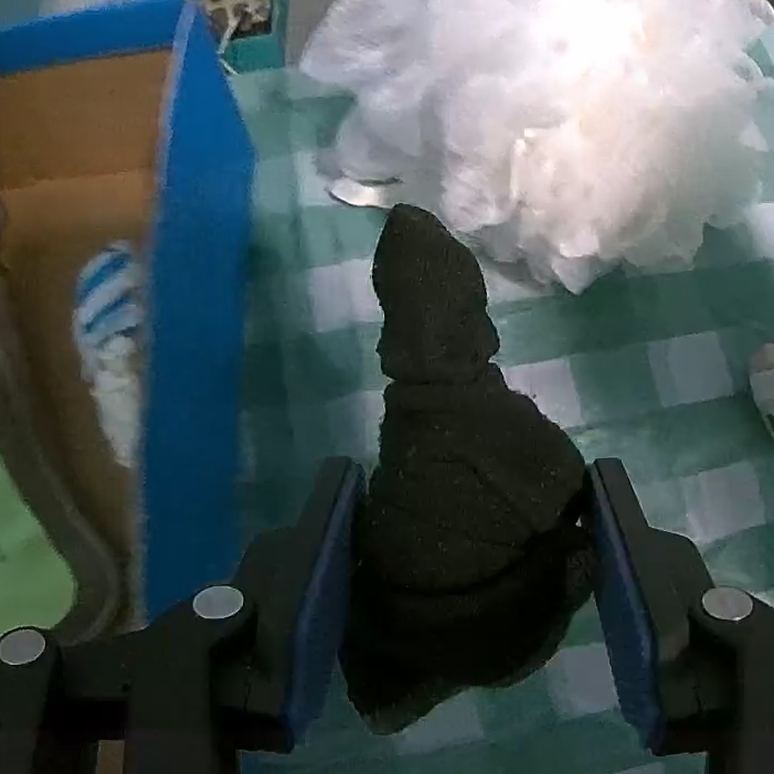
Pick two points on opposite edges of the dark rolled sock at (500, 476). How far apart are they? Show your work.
Actual size ≈ 3.5 cm
Opposite edges: (375, 467), (586, 483)
Size in the image = √((586 − 375)² + (483 − 467)²) = 212 px
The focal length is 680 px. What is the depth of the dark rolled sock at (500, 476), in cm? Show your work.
Distance from the camera = focal length × actual size ÷ size in the image = 680 × 3.5 ÷ 212 = 11.2 cm
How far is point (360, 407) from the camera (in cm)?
26.7
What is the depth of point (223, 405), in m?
0.235
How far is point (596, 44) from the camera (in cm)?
19.9
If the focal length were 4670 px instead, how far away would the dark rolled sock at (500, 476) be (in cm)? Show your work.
Distance from the camera = focal length × actual size ÷ size in the image = 4670 × 3.5 ÷ 212 = 77.1 cm
